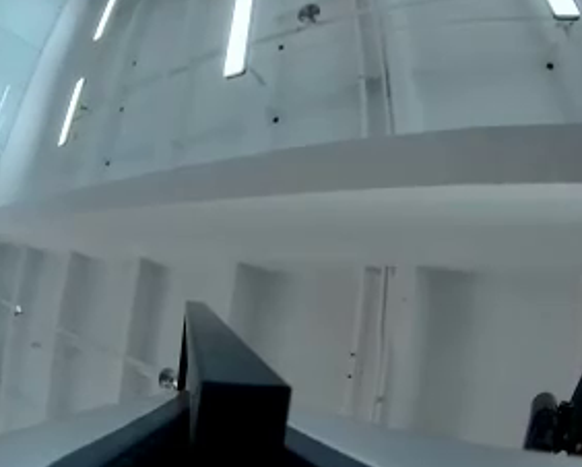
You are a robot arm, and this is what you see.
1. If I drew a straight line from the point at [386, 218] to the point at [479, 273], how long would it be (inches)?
50 in
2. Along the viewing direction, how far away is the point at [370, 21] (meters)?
3.19 m
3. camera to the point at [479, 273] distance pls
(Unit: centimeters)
225 cm
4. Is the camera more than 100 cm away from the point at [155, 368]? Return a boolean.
true
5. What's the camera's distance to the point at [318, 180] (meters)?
1.28 m
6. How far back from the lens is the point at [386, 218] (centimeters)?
148 cm
